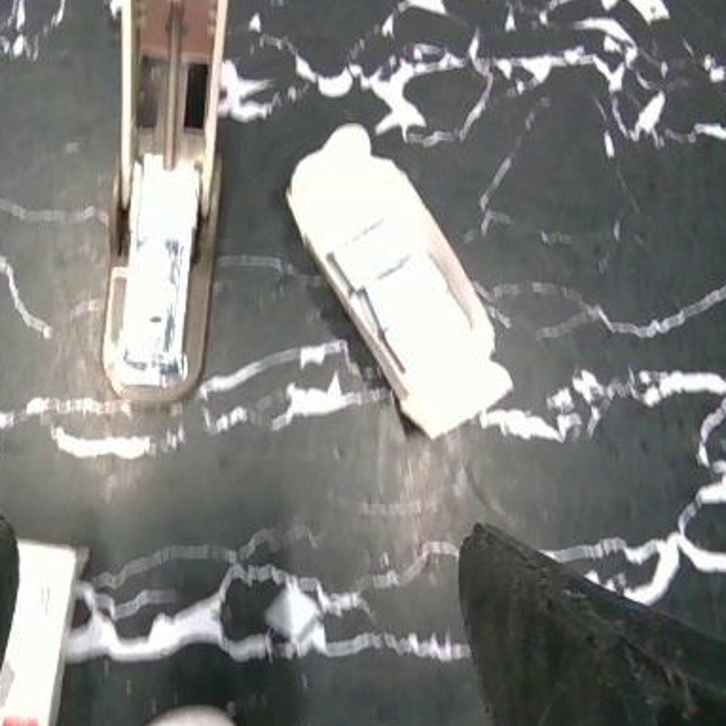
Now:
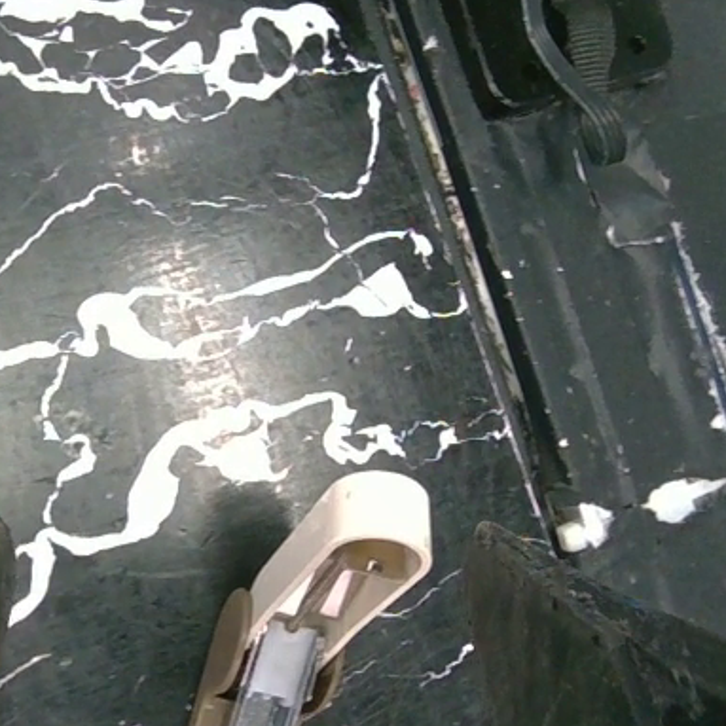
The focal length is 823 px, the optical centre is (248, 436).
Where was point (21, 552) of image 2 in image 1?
[653, 547]
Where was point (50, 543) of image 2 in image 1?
[678, 548]
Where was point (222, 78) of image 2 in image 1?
out of view
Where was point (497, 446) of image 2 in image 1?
out of view
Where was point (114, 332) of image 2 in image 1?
out of view
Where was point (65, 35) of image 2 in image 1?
out of view
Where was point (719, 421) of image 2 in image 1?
out of view
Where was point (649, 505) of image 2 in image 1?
out of view
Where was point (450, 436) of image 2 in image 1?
out of view
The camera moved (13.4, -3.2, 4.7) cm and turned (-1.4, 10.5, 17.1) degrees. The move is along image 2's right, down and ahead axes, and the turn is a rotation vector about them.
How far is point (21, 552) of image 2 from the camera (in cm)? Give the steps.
In image 1: (653, 547)
Lens distortion: small
Without the rotation = (653, 547) rotated by (1.4, -10.5, -17.1) degrees = (491, 426)
Parallax in x = 491 - 21 = 470 px
Pixels from centre = 491 - 248 = 243 px
Depth = (focal length * move right - pixels from centre * move ahead) / parallax = (823 * 13.4 - 243 * 4.7) / 470 = (11028.2 - 1142.1) / 470 = 9886.1 / 470 = 21.0 cm
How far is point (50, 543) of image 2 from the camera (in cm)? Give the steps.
In image 1: (678, 548)
Lens distortion: small
Without the rotation = (678, 548) rotated by (1.4, -10.5, -17.1) degrees = (512, 420)
Parallax in x = 512 - 50 = 462 px
Pixels from centre = 512 - 248 = 264 px
Depth = (focal length * move right - pixels from centre * move ahead) / parallax = (823 * 13.4 - 264 * 4.7) / 462 = (11028.2 - 1240.8) / 462 = 9787.4 / 462 = 21.2 cm
